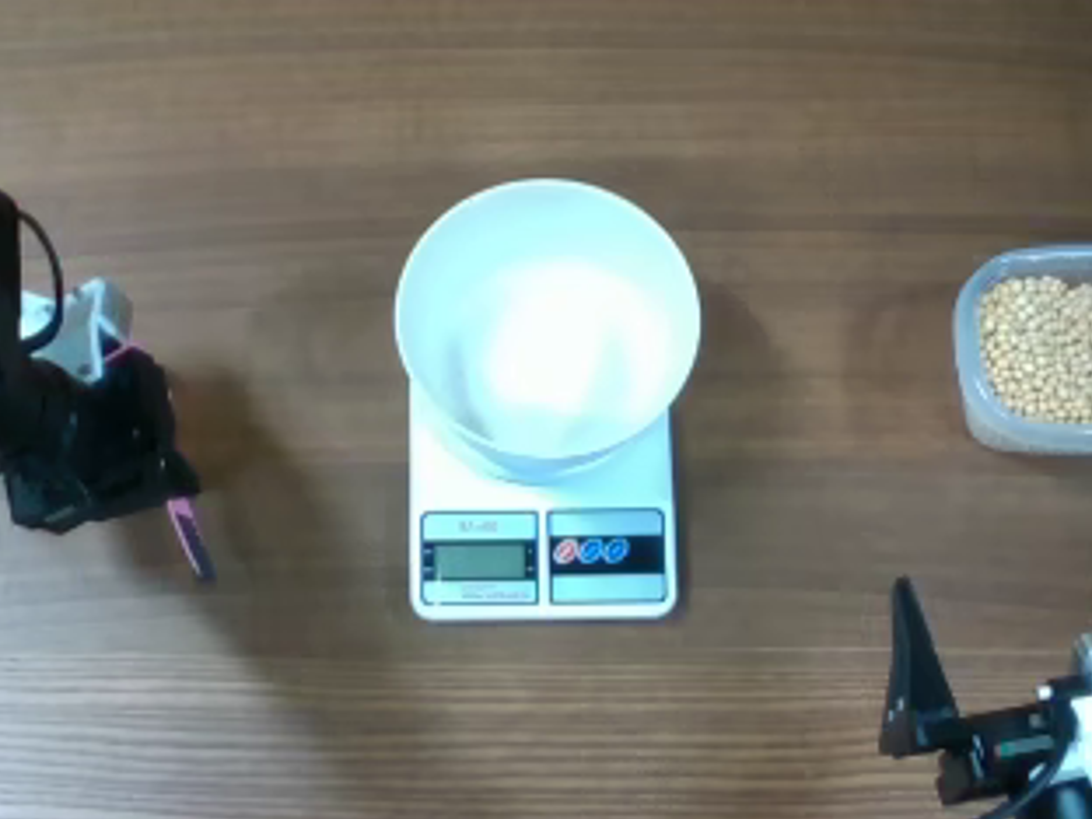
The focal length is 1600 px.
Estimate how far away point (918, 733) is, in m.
0.684
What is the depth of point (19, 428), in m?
0.775
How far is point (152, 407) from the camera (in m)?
0.824
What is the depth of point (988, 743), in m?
0.679
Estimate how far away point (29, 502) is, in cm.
85.1
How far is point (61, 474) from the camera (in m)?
0.817
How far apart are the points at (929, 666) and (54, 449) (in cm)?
43.3
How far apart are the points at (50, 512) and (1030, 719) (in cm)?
49.6
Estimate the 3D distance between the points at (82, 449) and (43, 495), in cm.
5.0
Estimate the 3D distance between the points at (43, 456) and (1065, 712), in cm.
49.5
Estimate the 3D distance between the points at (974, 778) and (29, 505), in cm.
49.5
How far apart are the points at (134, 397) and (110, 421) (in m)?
0.018
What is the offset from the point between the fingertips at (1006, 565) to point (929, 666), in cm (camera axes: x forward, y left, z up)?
-3.9, 4.7, -4.4
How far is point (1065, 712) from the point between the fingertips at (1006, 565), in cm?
8.5
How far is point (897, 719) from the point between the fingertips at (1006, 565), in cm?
8.7
